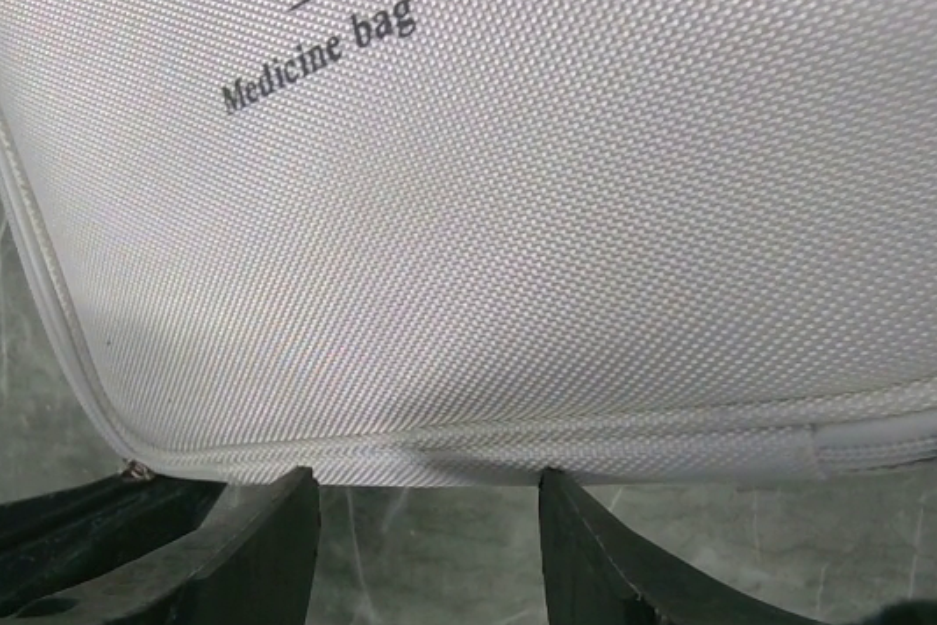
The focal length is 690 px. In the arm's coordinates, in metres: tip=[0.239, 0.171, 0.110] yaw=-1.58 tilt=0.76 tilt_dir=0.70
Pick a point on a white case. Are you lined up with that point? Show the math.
White case: at (667, 230)
Spot straight below the gripper: (456, 466)
Error right in the picture ≈ 0.044 m
Error up in the picture ≈ 0.054 m
Picture right, in the arm's axes = (cos(yaw), sin(yaw)) = (cos(-1.58), sin(-1.58)) = (-0.009, -1.000)
Picture up, in the arm's axes = (-sin(yaw), cos(yaw)) = (1.000, -0.009)
Move = error right × picture right + error up × picture up = 0.044 × (-0.009, -1.000) + 0.054 × (1.000, -0.009) = (0.054, -0.044) m
Goal = tip + move = (0.239, 0.171) + (0.054, -0.044) = (0.293, 0.127) m
Distance to move = √(0.054² + (-0.044)²) = 0.070 m
Lined up (within 0.02 m)? 0.070 ≥ 0.02, so no
